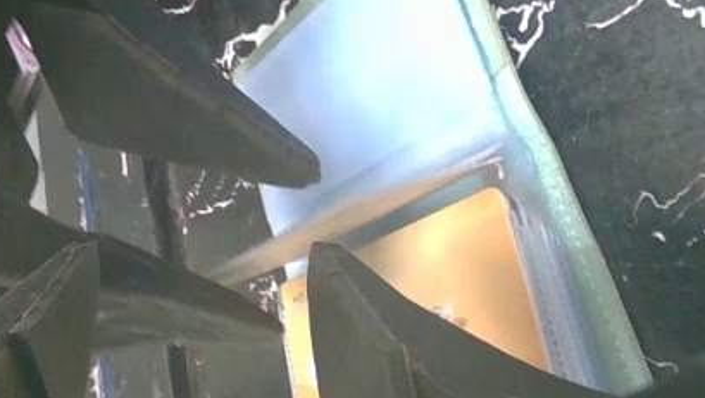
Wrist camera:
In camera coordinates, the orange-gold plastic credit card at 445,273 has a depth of 18.3 cm.
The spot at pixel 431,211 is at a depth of 18.9 cm.
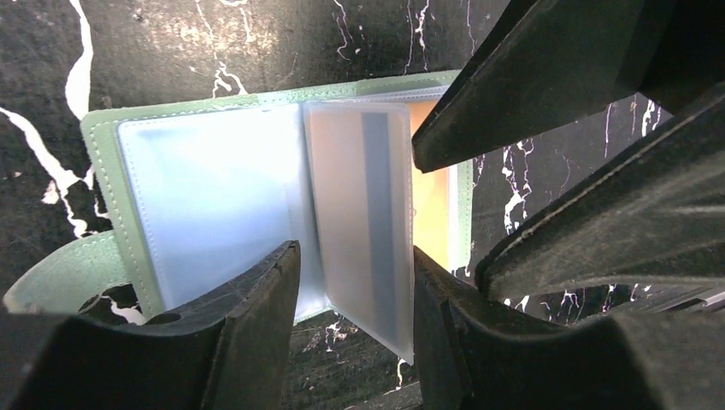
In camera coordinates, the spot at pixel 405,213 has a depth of 11.8 cm.
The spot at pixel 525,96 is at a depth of 10.6 cm.
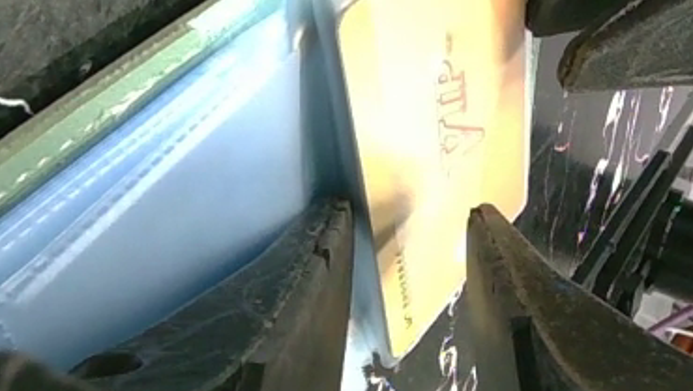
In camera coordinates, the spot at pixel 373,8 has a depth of 12.1 cm.
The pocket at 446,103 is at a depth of 14.7 cm.
